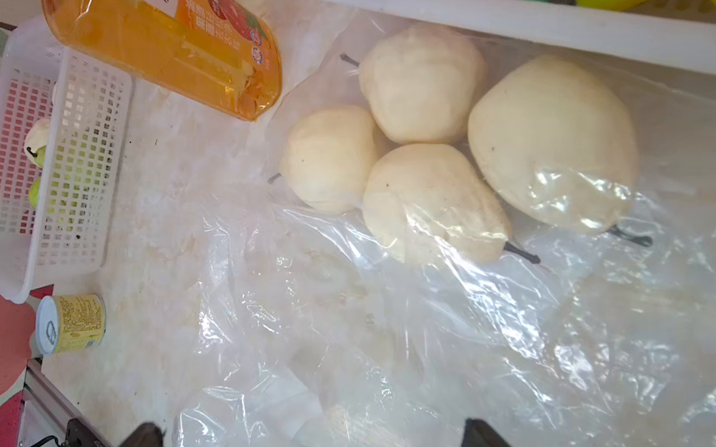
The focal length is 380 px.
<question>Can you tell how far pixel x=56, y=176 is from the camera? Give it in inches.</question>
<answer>17 inches.</answer>
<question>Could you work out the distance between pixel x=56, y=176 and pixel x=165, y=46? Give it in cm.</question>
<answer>I'd say 29 centimeters.</answer>
